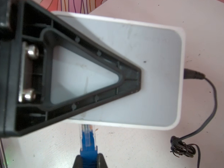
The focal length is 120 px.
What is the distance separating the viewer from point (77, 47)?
7.0 centimetres

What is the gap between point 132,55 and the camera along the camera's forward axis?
0.298ft

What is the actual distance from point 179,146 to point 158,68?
23.0cm

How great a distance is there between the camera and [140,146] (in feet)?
0.868

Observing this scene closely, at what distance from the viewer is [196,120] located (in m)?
0.285

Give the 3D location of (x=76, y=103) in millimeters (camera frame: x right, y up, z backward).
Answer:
(-22, -11, -69)

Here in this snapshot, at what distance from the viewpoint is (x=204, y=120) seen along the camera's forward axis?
0.932 feet

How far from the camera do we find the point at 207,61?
340 millimetres

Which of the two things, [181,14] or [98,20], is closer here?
[98,20]

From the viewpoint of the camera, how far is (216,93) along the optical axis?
307mm

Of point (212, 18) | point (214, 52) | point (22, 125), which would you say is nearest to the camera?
point (22, 125)

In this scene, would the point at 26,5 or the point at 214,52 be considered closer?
the point at 26,5

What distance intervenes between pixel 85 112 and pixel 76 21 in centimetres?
5.7

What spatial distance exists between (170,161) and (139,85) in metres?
0.238

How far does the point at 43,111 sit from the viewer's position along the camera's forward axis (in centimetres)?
5.7

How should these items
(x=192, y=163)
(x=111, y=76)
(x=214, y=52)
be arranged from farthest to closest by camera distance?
(x=214, y=52) → (x=192, y=163) → (x=111, y=76)

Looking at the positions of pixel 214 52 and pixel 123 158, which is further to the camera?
pixel 214 52

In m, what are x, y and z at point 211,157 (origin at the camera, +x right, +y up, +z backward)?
(0.179, -0.129, -0.257)

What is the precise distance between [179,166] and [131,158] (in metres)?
0.086

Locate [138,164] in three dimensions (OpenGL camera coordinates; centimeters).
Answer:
(5.2, -15.4, -25.1)

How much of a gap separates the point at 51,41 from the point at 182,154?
295 mm

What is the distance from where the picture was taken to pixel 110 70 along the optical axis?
83 millimetres

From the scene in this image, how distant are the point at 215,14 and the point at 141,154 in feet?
1.312
